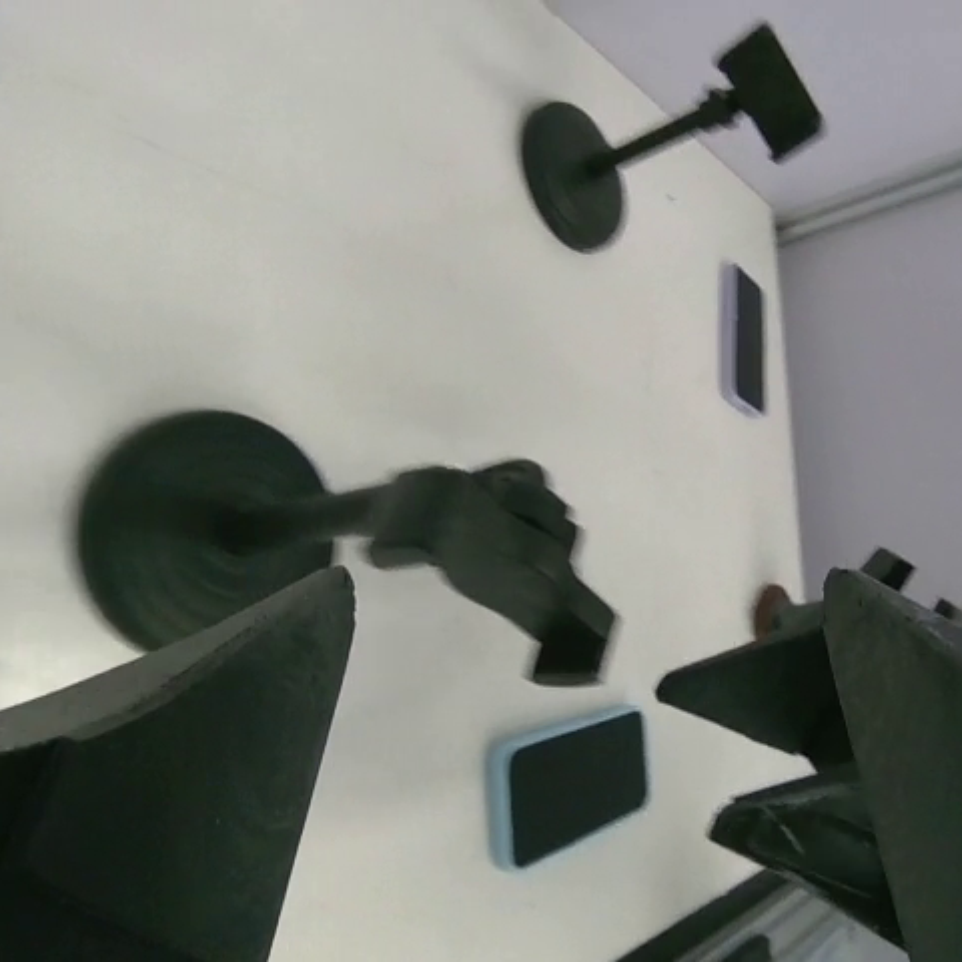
> Is the gripper more to the left than the phone at [566, 780] is?
(1) No
(2) Yes
1
> What is the depth gap between the gripper fingertips and the phone at [566, 780], along the approach direction only?
(1) 6.3 cm
(2) 9.1 cm
2
